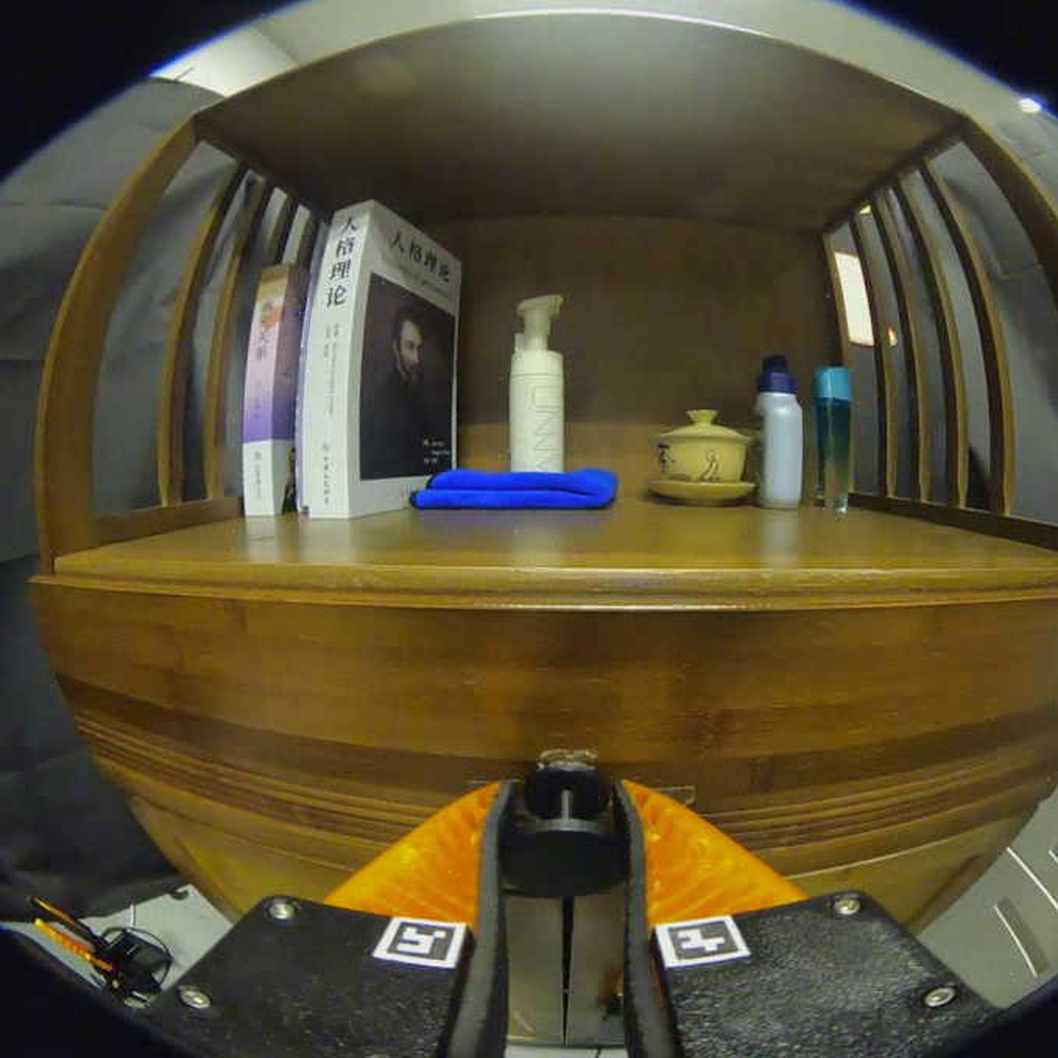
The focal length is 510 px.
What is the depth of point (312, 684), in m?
0.158
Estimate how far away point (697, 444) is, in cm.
35.8
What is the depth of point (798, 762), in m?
0.155
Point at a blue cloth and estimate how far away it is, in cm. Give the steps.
Pixel: (461, 486)
Edges: (426, 489), (616, 489)
Size in the image = 616 - 426 = 190 px
Real size ≈ 13.5 cm
Distance = focal length * real size / size in the image = 510 * 13.5 / 190 = 36.2 cm
